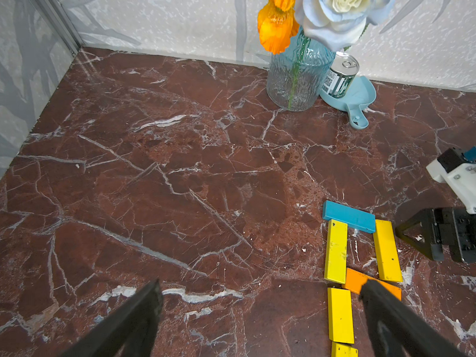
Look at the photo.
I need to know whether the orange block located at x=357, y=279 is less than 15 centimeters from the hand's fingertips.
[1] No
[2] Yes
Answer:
1
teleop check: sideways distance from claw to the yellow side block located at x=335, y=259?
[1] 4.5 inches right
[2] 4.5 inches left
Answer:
1
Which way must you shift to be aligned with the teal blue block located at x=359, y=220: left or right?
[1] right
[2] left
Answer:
1
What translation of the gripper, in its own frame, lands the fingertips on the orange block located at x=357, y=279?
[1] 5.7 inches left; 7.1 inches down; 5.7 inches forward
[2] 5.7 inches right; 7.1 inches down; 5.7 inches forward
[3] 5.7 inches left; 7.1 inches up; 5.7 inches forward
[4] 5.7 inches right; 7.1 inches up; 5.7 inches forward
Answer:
2
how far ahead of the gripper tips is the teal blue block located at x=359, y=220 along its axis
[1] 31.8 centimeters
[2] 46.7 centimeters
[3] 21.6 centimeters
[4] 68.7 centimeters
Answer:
3
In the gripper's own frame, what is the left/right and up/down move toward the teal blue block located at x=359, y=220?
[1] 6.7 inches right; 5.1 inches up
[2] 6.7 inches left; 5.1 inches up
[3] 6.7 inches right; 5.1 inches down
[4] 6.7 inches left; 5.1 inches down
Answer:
3
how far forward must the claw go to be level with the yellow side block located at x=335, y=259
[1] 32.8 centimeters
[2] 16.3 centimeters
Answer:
2
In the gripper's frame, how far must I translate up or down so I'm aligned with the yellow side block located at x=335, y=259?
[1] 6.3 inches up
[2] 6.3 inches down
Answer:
2
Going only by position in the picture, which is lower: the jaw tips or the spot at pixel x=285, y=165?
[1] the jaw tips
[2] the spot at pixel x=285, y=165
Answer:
1
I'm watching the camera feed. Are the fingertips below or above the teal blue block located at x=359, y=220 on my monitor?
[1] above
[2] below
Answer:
2
